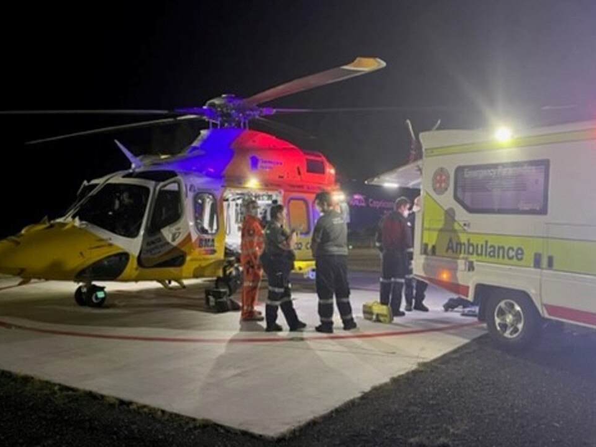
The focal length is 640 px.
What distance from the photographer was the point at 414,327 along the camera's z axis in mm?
8880

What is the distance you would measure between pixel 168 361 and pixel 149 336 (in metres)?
1.47

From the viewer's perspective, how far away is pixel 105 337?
26.5 feet

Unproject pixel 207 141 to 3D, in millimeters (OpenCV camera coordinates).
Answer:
(-1633, -1488, 11703)

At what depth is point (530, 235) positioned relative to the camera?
7155 millimetres

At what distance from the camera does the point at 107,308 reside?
34.1 feet

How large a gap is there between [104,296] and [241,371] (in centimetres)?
482

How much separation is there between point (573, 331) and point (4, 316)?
25.9 ft

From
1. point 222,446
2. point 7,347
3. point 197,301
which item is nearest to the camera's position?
point 222,446

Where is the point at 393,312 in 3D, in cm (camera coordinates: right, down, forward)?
(145, 134, 970)

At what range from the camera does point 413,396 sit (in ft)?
18.4

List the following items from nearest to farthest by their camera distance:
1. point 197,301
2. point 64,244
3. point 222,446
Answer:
point 222,446, point 64,244, point 197,301

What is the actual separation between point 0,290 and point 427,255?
8.74m

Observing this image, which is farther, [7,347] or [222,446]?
[7,347]

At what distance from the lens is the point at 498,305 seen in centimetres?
766

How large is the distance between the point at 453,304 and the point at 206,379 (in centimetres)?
470

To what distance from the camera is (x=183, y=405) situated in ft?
17.4

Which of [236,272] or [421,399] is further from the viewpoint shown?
[236,272]

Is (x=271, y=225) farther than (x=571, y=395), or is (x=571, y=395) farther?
(x=271, y=225)

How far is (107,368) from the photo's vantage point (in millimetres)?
6505

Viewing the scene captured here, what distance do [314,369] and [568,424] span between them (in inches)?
97.6

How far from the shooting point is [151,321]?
9.24m

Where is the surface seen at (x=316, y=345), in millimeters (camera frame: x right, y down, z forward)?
(220, 1442, 7571)
